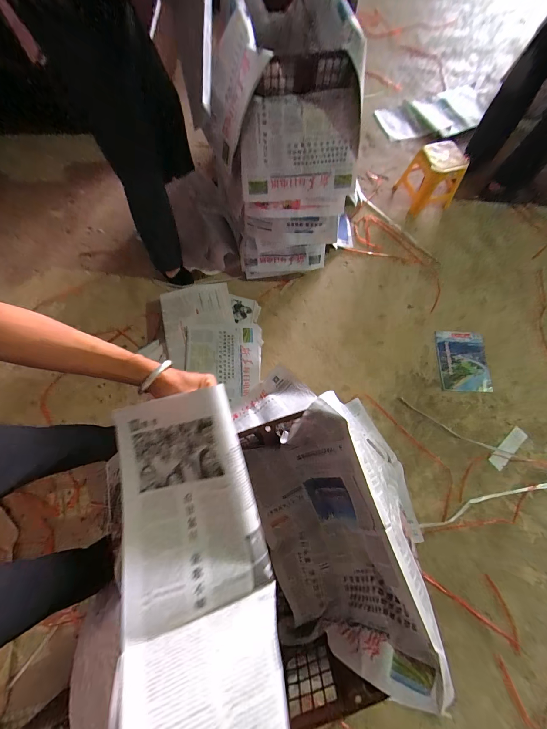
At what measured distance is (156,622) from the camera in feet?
1.06

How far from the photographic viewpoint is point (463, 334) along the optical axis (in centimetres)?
122.1

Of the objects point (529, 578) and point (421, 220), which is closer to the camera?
point (529, 578)

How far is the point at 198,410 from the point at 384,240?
132.3 centimetres

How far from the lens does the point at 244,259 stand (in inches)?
47.84

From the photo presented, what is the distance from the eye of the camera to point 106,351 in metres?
0.38

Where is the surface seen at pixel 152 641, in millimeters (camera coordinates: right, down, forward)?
(-132, 303, 314)

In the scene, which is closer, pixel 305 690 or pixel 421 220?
pixel 305 690

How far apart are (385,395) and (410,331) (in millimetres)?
315

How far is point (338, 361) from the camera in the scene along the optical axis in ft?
3.92

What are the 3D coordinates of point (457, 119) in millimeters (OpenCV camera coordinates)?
(1006, -1345, 1575)

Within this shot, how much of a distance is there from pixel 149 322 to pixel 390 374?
103.4 centimetres

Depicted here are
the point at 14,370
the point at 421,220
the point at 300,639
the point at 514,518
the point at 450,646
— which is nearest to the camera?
the point at 300,639

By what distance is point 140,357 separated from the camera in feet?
1.31

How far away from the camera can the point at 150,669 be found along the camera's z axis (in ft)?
0.95

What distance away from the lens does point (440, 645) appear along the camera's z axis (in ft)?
1.51

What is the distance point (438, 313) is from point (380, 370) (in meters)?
0.38

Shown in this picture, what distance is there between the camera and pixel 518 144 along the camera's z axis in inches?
56.34

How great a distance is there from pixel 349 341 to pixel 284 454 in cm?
66.6

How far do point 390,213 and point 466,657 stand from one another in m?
1.81

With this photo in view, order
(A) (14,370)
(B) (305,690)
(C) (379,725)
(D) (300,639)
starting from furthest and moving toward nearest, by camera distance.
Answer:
(A) (14,370), (C) (379,725), (D) (300,639), (B) (305,690)

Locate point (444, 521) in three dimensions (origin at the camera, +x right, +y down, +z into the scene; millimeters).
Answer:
(590, 544, 992)

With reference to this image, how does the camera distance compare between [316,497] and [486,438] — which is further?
[486,438]
